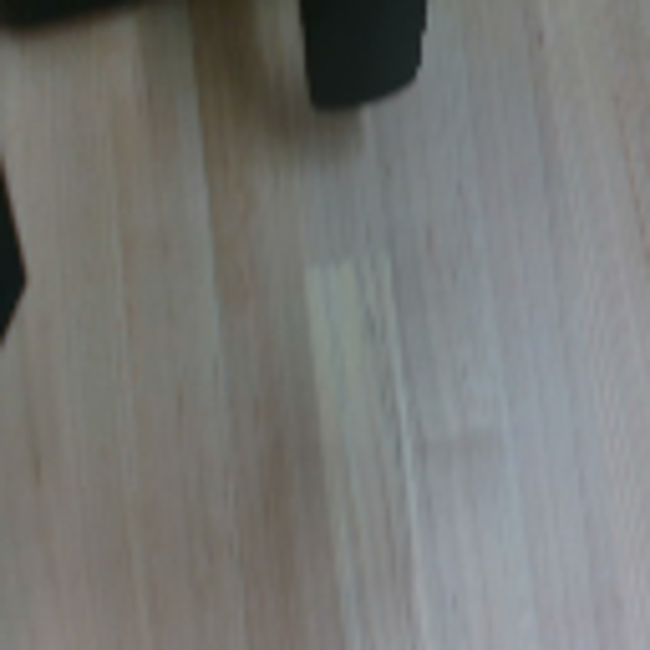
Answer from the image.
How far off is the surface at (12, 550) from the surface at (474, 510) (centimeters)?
15.3
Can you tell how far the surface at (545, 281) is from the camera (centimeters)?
21.1
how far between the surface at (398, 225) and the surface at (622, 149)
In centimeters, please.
7.7
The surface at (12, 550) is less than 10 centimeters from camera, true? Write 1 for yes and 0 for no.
0
